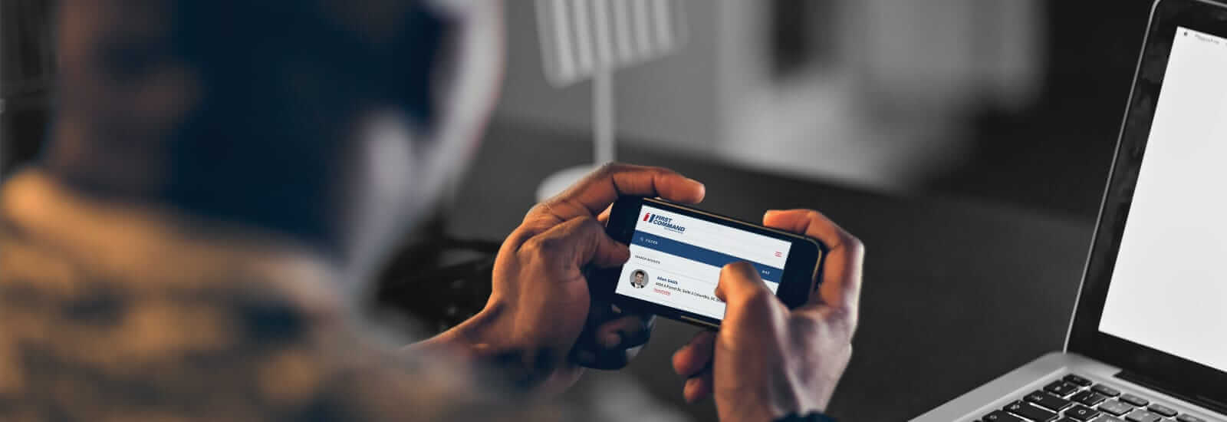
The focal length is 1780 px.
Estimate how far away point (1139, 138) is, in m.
1.10
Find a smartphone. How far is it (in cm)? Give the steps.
Location: (699, 260)
Edge pixels: (593, 278), (821, 262)
Apparent size = sqrt((821 - 593)^2 + (278 - 262)^2) = 229 px
Real size ≈ 12.6 cm
Depth = focal length * real size / apparent size = 1780 * 12.6 / 229 = 97.9 cm
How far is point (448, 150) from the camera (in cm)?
60.5
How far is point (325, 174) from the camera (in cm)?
60.0
